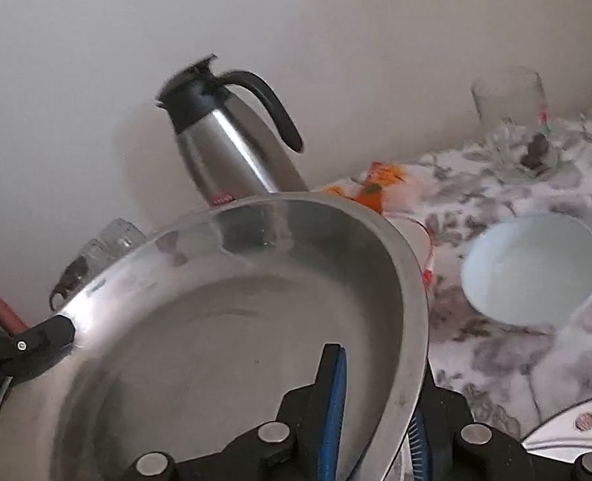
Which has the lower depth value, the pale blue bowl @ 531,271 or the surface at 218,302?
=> The surface at 218,302.
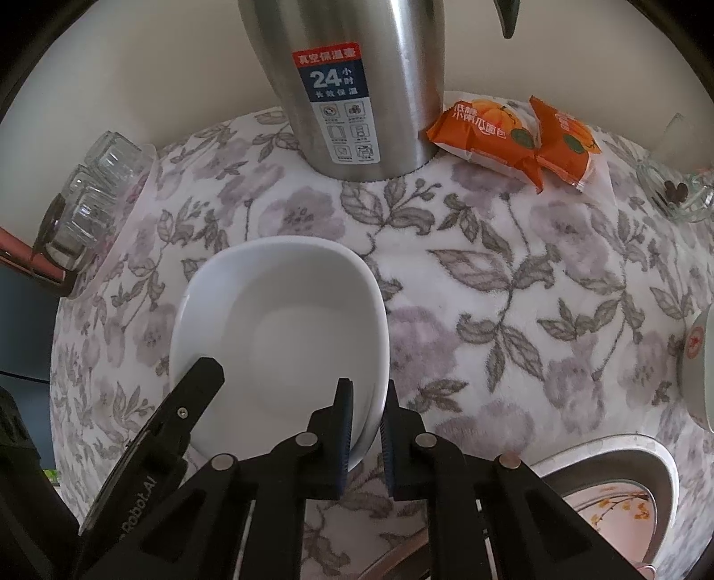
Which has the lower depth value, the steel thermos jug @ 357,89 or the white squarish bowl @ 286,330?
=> The steel thermos jug.
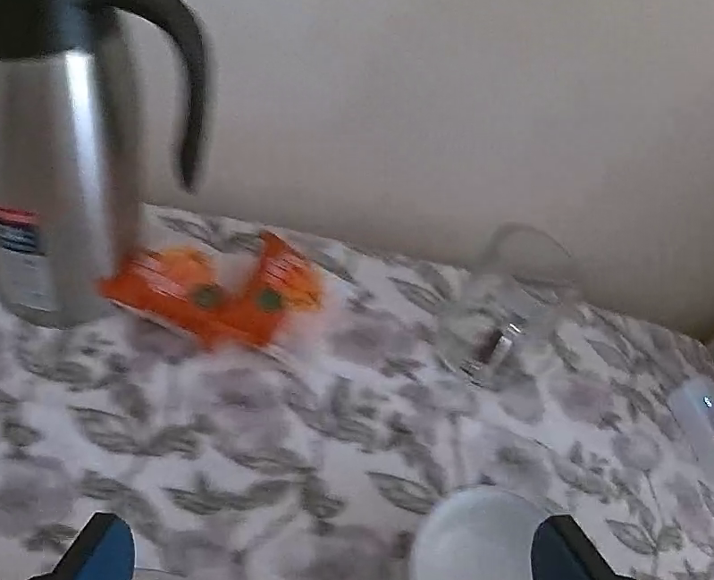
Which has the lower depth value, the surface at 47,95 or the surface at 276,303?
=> The surface at 47,95.
